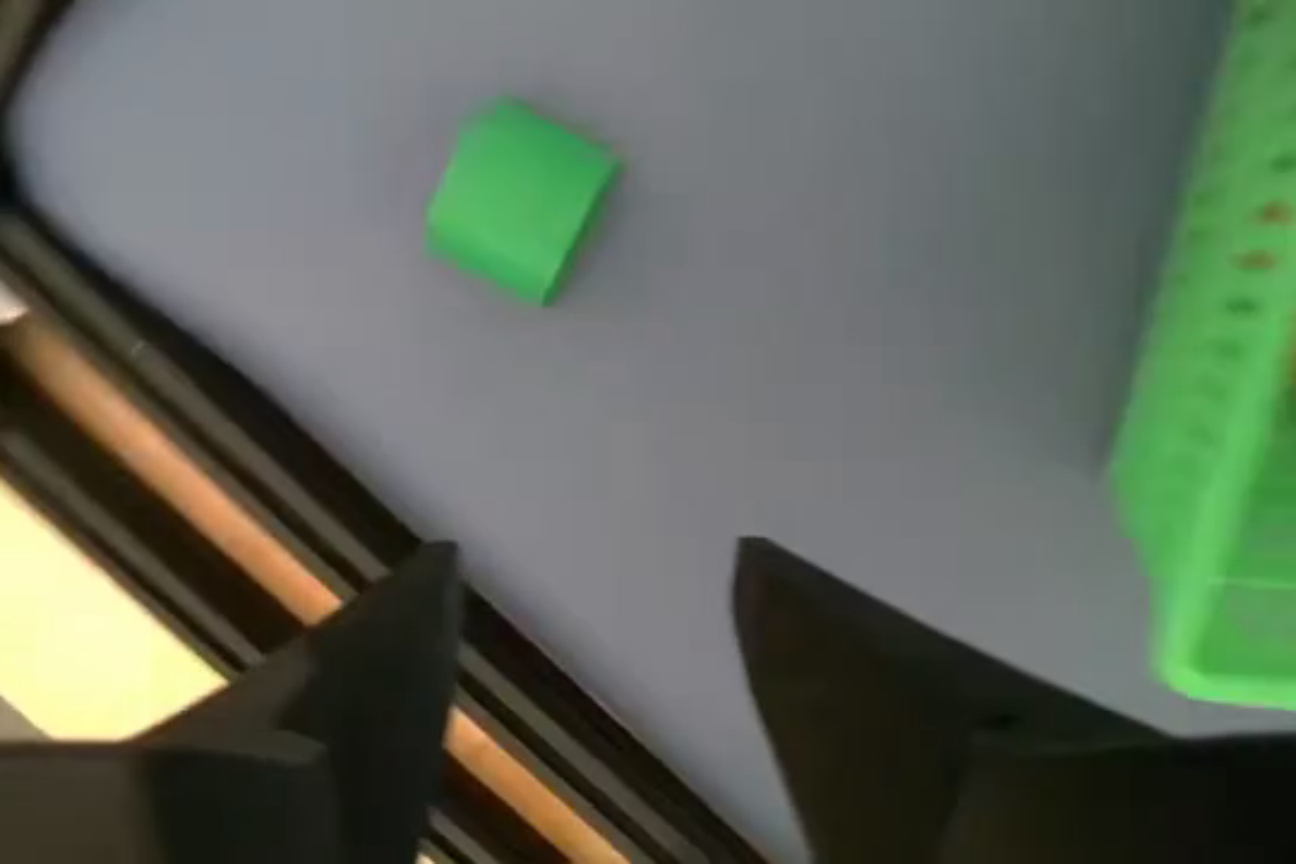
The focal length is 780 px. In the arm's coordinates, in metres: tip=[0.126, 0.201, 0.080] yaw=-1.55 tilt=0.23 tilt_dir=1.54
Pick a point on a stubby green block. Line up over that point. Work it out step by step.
Stubby green block: at (524, 198)
Where the gripper would land: (669, 394)
Error right in the picture ≈ -0.032 m
Error up in the picture ≈ 0.048 m
Picture right, in the arm's axes = (cos(yaw), sin(yaw)) = (cos(-1.55), sin(-1.55)) = (0.021, -1.000)
Picture up, in the arm's axes = (-sin(yaw), cos(yaw)) = (1.000, 0.021)
Move = error right · picture right + error up · picture up = -0.032 · (0.021, -1.000) + 0.048 · (1.000, 0.021) = (0.047, 0.033) m
New position = tip + move = (0.126, 0.201) + (0.047, 0.033) = (0.173, 0.234) m
Length of the move = √(0.047² + 0.033²) = 0.057 m
Lined up to begin with (within 0.02 m)? 0.057 ≥ 0.02, so no
